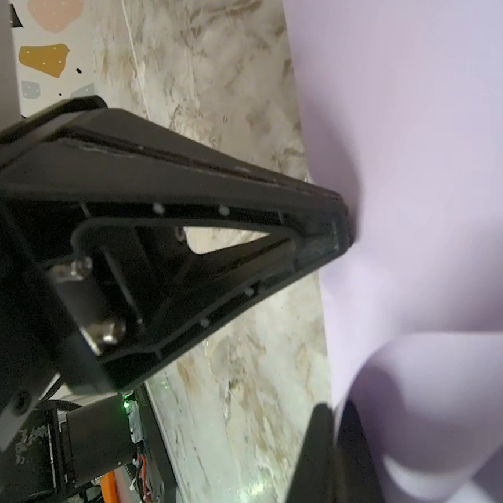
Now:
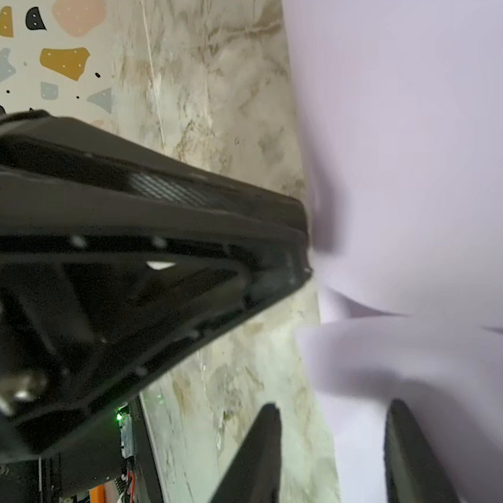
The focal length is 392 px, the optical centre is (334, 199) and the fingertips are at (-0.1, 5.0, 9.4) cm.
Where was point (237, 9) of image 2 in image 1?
out of view
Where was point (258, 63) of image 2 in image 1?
[241, 40]
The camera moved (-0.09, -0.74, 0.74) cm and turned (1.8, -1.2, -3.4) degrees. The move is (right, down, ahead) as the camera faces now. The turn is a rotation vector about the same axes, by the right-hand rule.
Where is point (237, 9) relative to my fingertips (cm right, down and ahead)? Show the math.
In image 1: out of view, so can't triangulate
Depth ≈ 16.8 cm
Right of the camera ≈ -4.2 cm
Down from the camera ≈ -7.6 cm
Offset = (right, down, depth) − fingertips = (-4.2, -7.6, 16.8) − (-0.1, 5.0, 9.4) = (-4.1, -12.6, 7.4) cm
Would closing now pinch that exact spot? no
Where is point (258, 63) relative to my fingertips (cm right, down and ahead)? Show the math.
In image 1: (241, 40)
Lens distortion: small, but non-square pixels can throw off triangulation
Depth ≈ 15.3 cm
Right of the camera ≈ -3.0 cm
Down from the camera ≈ -5.0 cm
Offset = (right, down, depth) − fingertips = (-3.0, -5.0, 15.3) − (-0.1, 5.0, 9.4) = (-2.9, -10.0, 5.9) cm
Would closing now pinch that exact spot? no
